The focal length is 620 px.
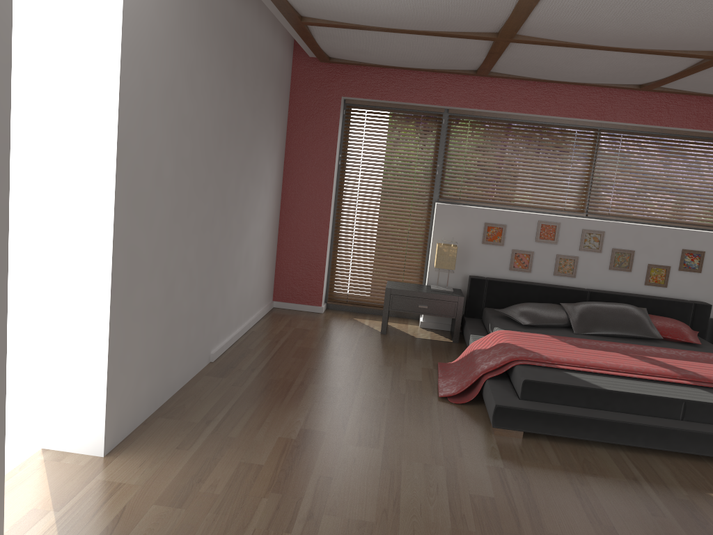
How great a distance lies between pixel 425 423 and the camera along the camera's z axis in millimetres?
3612

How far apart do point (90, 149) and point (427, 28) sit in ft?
7.51

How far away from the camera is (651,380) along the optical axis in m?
3.88

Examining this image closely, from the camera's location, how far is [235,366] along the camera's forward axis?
4271 mm

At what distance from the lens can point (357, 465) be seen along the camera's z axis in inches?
118

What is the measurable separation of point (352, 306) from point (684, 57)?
3.61 meters

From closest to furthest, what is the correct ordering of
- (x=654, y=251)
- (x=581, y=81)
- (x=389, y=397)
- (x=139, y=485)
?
(x=139, y=485), (x=389, y=397), (x=581, y=81), (x=654, y=251)

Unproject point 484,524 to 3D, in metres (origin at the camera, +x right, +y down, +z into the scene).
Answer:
(0.54, 1.08, 2.60)

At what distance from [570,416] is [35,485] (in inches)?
106

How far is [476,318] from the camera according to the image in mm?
5722

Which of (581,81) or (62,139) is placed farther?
(581,81)

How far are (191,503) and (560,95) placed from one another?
4.76 metres

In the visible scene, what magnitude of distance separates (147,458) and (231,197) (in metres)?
2.04

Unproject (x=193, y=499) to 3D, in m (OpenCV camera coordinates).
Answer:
(-0.68, 0.96, 2.56)

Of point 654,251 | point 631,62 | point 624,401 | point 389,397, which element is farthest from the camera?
point 654,251

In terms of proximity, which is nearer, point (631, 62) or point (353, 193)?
point (631, 62)

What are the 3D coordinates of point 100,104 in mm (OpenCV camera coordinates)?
(-1080, -686, 2607)

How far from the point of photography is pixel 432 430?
352cm

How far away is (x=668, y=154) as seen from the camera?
582 centimetres

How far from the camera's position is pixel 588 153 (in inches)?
233

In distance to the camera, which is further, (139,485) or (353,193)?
(353,193)

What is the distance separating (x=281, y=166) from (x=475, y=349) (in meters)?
2.59

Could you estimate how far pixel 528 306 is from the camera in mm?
5183
